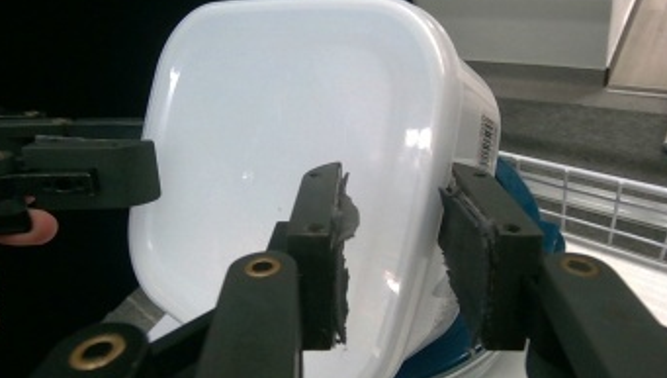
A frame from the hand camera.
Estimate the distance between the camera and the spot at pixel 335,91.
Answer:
0.14m
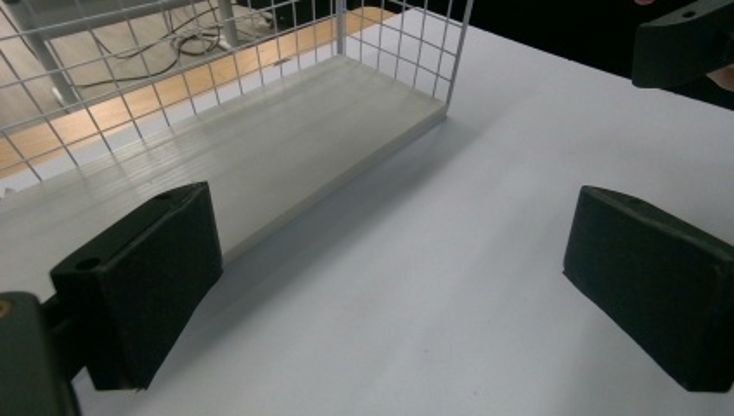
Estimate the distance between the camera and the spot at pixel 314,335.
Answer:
0.22m
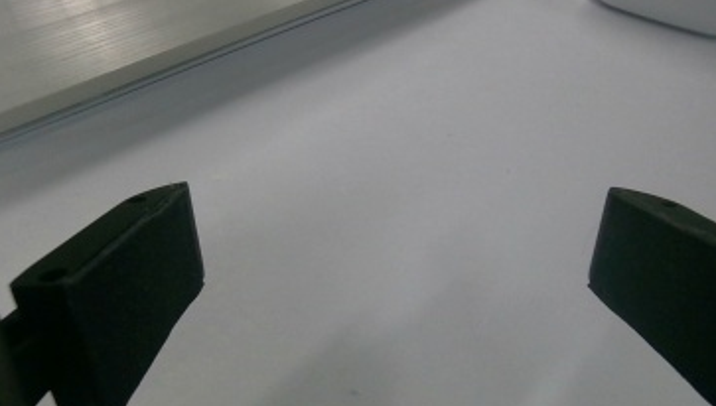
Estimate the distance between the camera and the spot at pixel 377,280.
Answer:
0.16m
